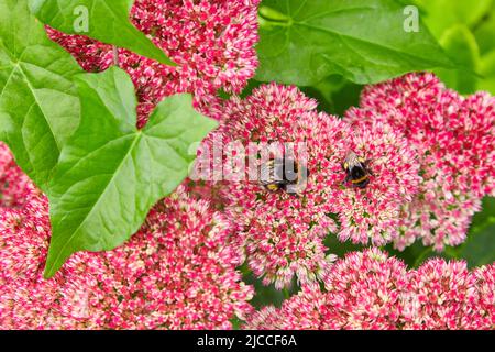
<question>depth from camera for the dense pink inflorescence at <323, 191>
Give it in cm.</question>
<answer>roughly 38.6 centimetres</answer>
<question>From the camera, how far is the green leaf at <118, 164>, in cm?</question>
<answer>roughly 35.1 centimetres</answer>
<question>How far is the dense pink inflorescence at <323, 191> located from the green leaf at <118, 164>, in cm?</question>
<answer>roughly 8.4 centimetres</answer>
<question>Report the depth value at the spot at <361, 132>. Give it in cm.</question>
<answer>roughly 39.4 centimetres</answer>
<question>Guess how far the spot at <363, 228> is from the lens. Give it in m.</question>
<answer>roughly 0.386 metres</answer>
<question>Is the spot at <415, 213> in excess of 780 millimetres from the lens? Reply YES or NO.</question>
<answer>NO</answer>
